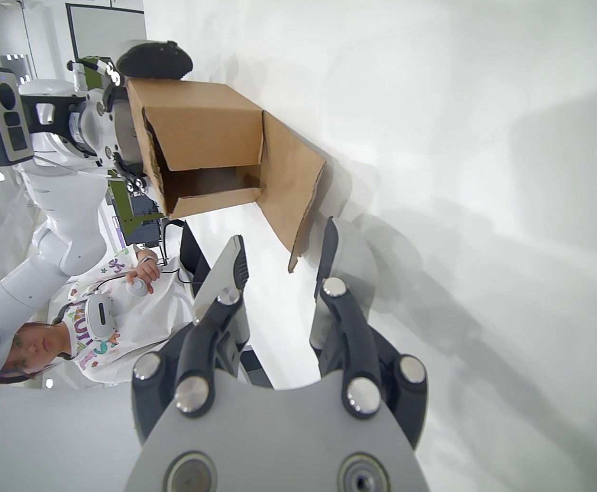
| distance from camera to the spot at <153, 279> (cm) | 77 |
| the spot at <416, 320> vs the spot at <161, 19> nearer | spot at <416, 320> |
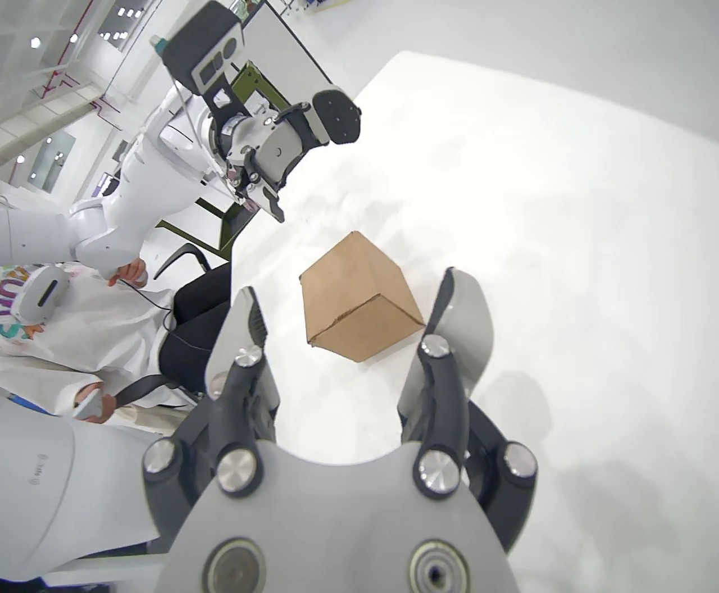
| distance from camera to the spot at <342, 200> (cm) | 44 |
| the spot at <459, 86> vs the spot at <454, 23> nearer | spot at <459, 86> |
